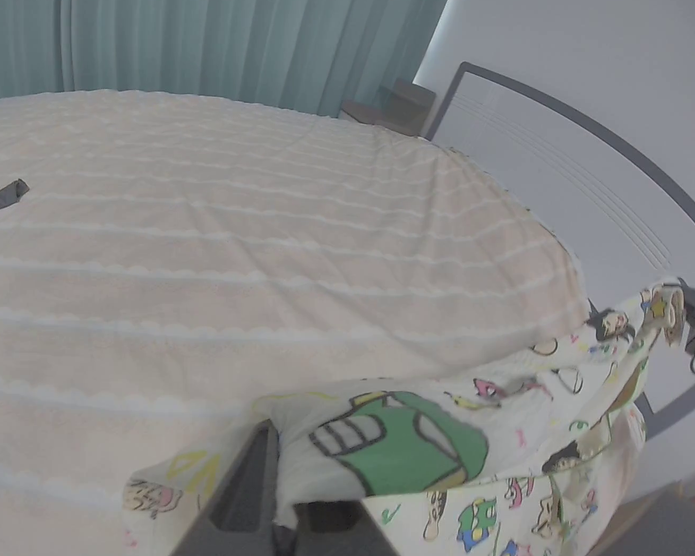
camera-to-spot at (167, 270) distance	27.2 cm
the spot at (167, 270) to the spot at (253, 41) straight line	125.2 cm
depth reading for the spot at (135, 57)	74.1 cm
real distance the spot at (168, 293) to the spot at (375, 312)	25.1 cm
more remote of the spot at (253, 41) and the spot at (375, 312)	The spot at (253, 41)
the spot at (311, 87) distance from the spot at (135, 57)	84.9 cm
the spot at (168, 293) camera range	25.3 cm
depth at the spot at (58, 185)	27.7 cm
